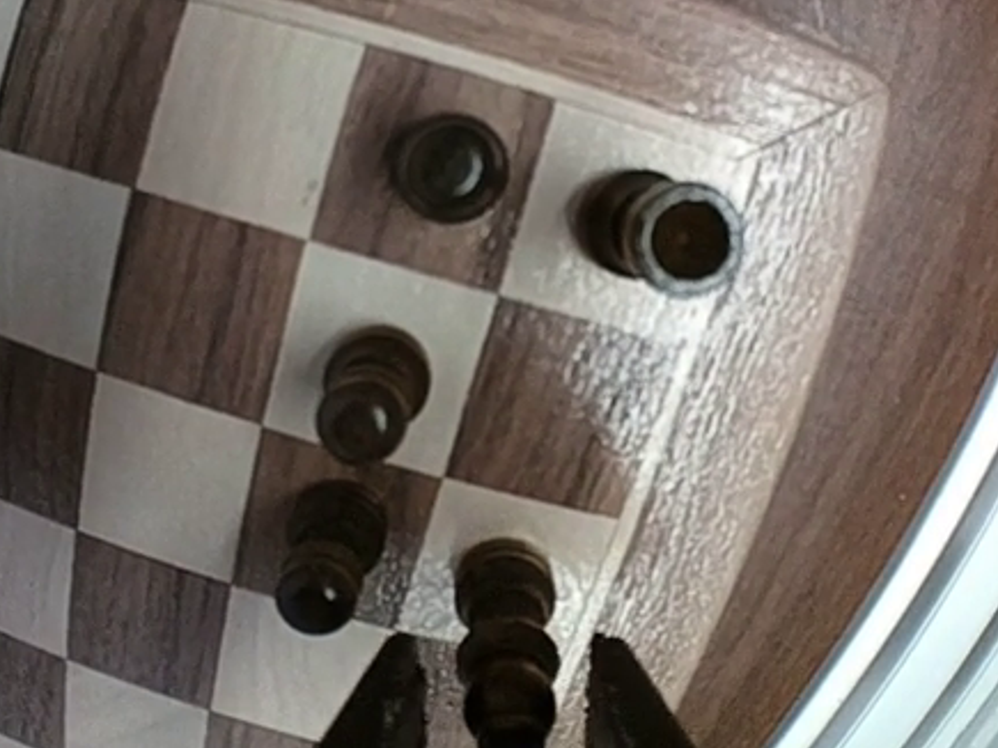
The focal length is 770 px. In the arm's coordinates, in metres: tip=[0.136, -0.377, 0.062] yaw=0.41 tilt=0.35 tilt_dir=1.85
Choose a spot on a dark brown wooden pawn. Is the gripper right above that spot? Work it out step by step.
Dark brown wooden pawn: at (338, 521)
Spot straight below the gripper: (508, 669)
Gap right in the image ≈ -0.024 m
Gap up in the image ≈ 0.014 m
Image right, in the arm's axes = (cos(yaw), sin(yaw)) = (cos(0.41), sin(0.41)) = (0.917, 0.399)
Image up, in the arm's axes = (-sin(yaw), cos(yaw)) = (-0.399, 0.917)
Move = gap right × image right + gap up × image up = -0.024 × (0.917, 0.399) + 0.014 × (-0.399, 0.917) = (-0.028, 0.003) m
Target = tip + move = (0.136, -0.377) + (-0.028, 0.003) = (0.108, -0.374) m
Length of the move = √((-0.028)² + 0.003²) = 0.028 m
Lined up (within 0.02 m)? 0.028 ≥ 0.02, so no
